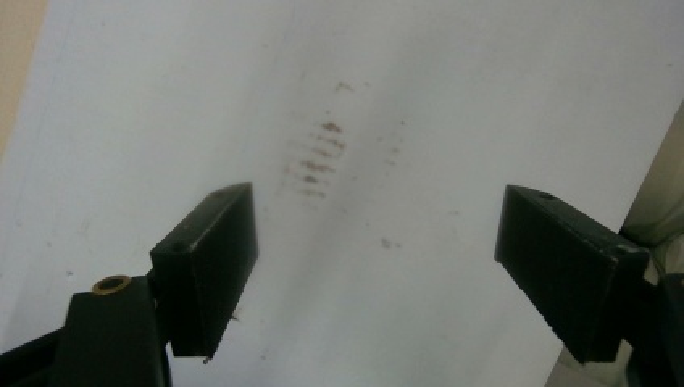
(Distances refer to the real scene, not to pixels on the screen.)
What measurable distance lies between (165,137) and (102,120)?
0.192 ft

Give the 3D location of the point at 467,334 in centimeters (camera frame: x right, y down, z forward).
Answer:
(10.1, 11.5, 28.4)

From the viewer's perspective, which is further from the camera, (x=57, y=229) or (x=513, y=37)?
(x=57, y=229)

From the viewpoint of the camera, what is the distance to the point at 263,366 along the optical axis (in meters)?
0.299

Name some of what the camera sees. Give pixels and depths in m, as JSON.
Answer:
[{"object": "smudges", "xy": [313, 158], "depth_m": 0.284}]

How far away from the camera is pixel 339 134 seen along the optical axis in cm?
28.1

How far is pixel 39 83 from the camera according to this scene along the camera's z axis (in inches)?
11.78

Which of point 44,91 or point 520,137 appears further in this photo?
point 44,91

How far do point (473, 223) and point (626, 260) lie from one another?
0.721 feet

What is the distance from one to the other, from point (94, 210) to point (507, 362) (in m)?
0.372

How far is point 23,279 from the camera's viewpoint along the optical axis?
31.3 centimetres

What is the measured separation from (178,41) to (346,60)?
14.0cm

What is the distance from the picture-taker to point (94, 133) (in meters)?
0.298

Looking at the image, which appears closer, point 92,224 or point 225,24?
point 225,24

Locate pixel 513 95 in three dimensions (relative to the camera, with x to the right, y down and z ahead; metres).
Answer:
(0.132, -0.075, 0.268)

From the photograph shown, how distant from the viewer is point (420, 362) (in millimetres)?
288

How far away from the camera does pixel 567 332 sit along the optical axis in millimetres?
77

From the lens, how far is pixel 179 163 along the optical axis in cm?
29.3
